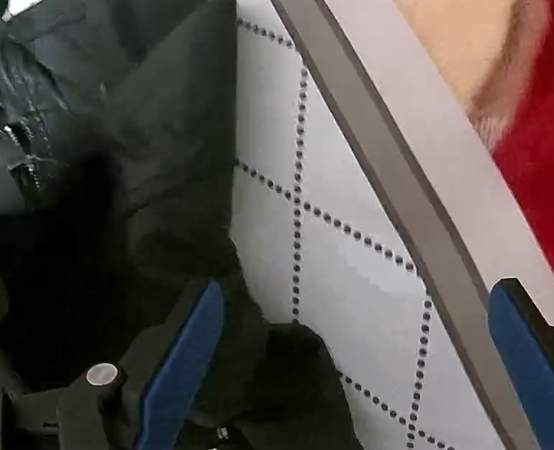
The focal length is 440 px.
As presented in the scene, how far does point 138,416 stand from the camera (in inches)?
2.94

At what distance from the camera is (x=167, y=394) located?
3.29 inches

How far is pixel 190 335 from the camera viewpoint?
0.097m

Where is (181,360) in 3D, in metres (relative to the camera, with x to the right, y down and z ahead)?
(-0.021, 0.029, 0.091)

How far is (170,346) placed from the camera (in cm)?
9.0

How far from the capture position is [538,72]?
0.124 m

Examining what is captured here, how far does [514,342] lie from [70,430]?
0.088 metres

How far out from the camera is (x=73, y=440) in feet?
0.215

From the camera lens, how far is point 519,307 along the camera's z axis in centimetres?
8.5

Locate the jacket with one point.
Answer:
(120,140)

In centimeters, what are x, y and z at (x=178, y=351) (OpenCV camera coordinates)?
(-2.1, 2.7, 9.1)

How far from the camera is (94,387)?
0.255 ft
